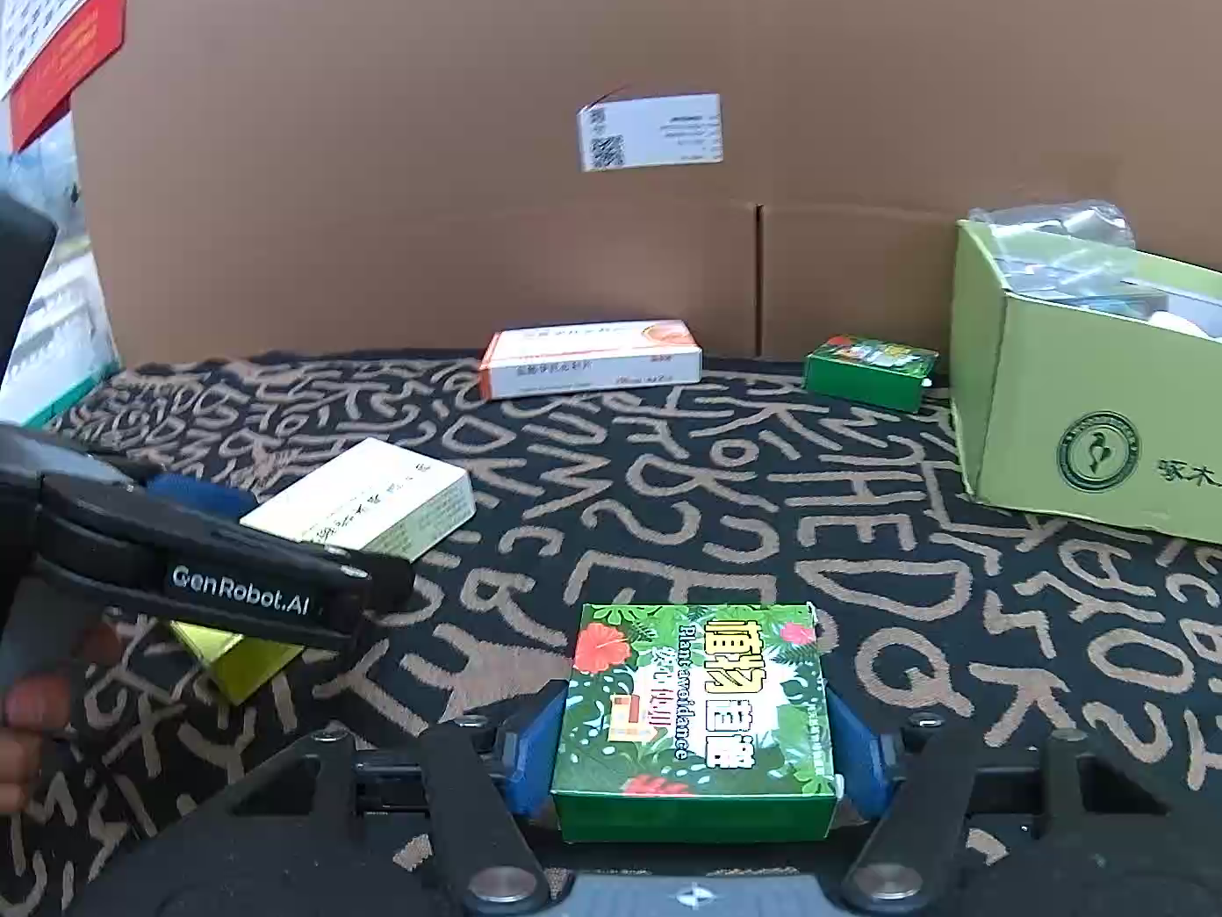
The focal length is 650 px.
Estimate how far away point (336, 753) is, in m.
0.08
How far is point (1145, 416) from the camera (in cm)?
19.5
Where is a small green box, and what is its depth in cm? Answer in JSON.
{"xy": [870, 371], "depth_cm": 30.8}
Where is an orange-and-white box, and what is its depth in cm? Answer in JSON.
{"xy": [593, 358], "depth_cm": 31.9}
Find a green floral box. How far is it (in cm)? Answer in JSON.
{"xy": [694, 714], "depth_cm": 12.1}
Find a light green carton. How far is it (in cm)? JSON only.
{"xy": [1186, 459], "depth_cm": 19.8}
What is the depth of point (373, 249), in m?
0.37
